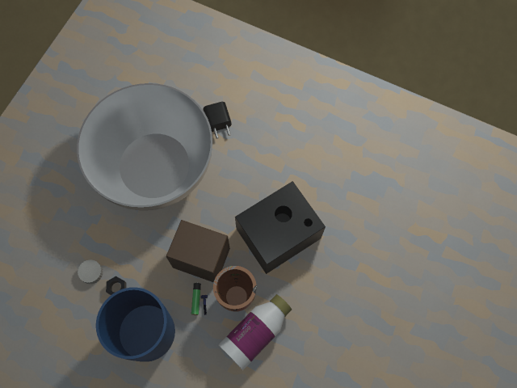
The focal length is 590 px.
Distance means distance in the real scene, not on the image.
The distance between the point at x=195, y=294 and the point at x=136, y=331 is 3.7 in.
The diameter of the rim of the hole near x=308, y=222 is 0.5 in.
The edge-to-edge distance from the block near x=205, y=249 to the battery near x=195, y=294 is 0.3 in.
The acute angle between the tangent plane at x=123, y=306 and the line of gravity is 2°.
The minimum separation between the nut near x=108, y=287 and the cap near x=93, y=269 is 0.5 in.
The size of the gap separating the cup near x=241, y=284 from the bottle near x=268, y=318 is 0.3 in.
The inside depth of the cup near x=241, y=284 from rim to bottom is 2.9 in.
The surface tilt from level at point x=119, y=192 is 53°.
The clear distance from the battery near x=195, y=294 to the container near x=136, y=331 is 1.0 in.
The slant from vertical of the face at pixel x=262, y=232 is 90°.
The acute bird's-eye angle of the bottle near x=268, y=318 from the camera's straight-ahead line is 44°.
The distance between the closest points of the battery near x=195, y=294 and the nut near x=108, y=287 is 3.8 in.
